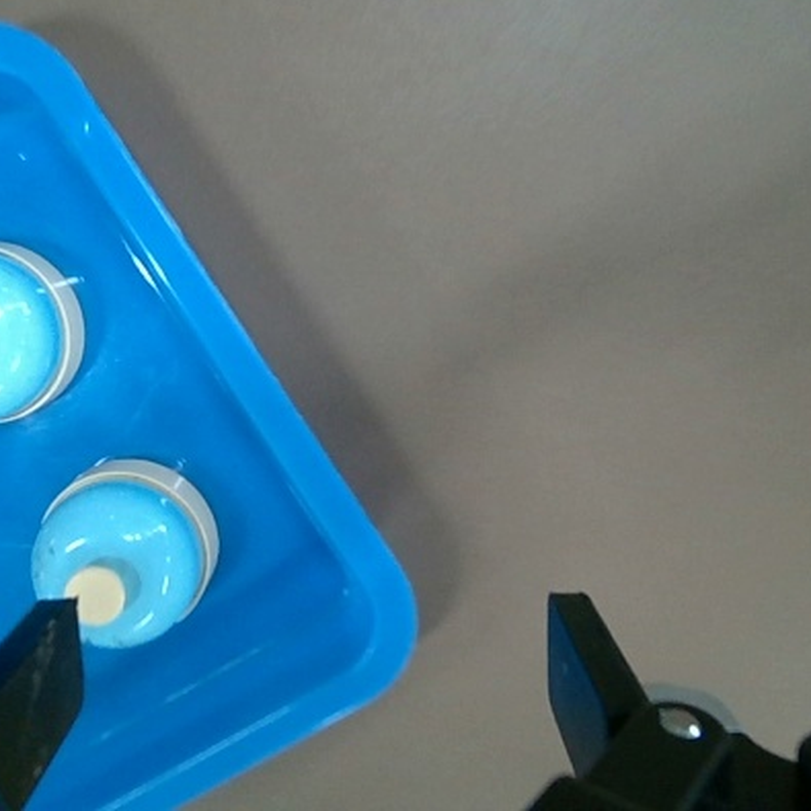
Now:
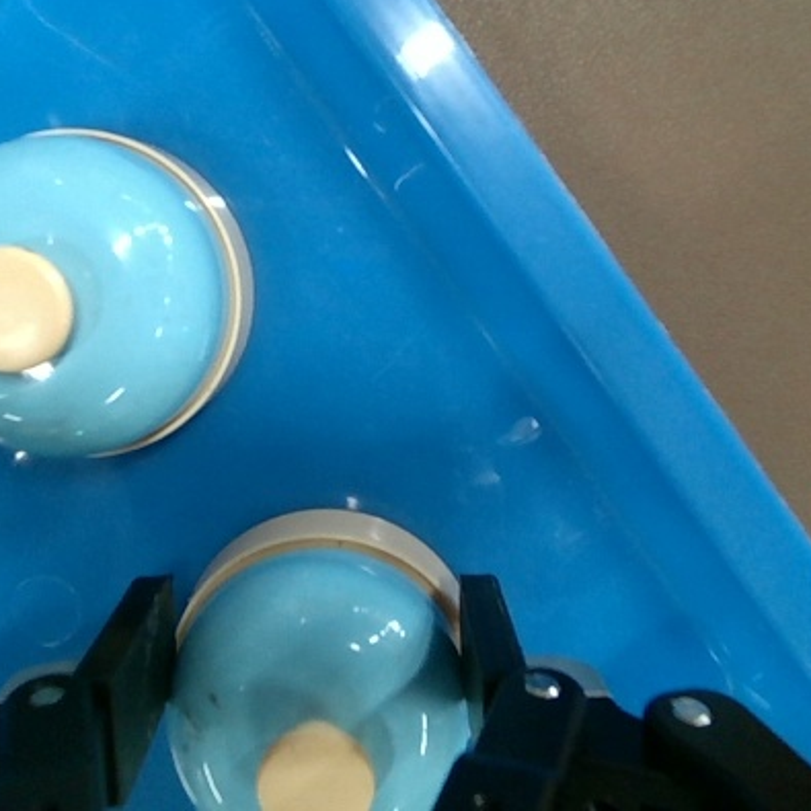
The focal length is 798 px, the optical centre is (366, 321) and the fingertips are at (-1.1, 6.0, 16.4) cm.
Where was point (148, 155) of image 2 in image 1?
[21, 262]
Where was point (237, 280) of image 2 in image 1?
[68, 330]
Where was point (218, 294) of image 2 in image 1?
[55, 339]
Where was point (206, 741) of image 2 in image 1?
[45, 571]
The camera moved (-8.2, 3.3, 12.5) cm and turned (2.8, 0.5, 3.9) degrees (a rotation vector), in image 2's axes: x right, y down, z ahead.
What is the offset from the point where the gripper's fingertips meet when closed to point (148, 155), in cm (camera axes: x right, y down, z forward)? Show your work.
In image 1: (21, 262)
Lens distortion: small
Corrected for the turn = (21, 262) rotated by (-2.8, -0.5, -3.9) degrees = (11, 325)
Disparity in y = 325 - 155 = 170 px
Pixels from centre = 325 - 321 = 4 px
Depth = (focal length * move down - pixels from centre * move ahead) / disparity = (798 * 3.3 - 4 * 12.5) / 170 = (2633.4 - 50) / 170 = 2583.4 / 170 = 15.2 cm
Right of the camera = (x - centre x) * depth / focal length = (148 - 366) * 15.2 / 798 = -4.2 cm
Down from the camera = (y - centre y) * depth / focal length = (155 - 321) * 15.2 / 798 = -3.2 cm
From the fingertips = (right, down, depth) - fingertips = (-4.2, -3.2, 15.2) - (-1.1, 6.0, 16.4) = (-3.1, -9.2, -1.2) cm
If I closed now, would that point be between the fingertips? no
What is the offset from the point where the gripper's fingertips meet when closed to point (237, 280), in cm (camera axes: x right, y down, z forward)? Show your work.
In image 1: (68, 330)
Lens distortion: small
Corrected for the turn = (68, 330) rotated by (-2.8, -0.5, -3.9) degrees = (62, 390)
Disparity in x = 62 - 237 = -175 px
Pixels from centre = 62 - 366 = -304 px
Depth = (focal length * move right - pixels from centre * move ahead) / disparity = (798 * (-8.2) - (-304) * 12.5) / (-175) = (-6543.6 - (-3800)) / (-175) = -2743.6 / (-175) = 15.7 cm
Right of the camera = (x - centre x) * depth / focal length = (237 - 366) * 15.7 / 798 = -2.5 cm
Down from the camera = (y - centre y) * depth / focal length = (280 - 321) * 15.7 / 798 = -0.8 cm
From the fingertips = (right, down, depth) - fingertips = (-2.5, -0.8, 15.7) - (-1.1, 6.0, 16.4) = (-1.4, -6.8, -0.7) cm
If I closed now, would that point be between the fingertips? no
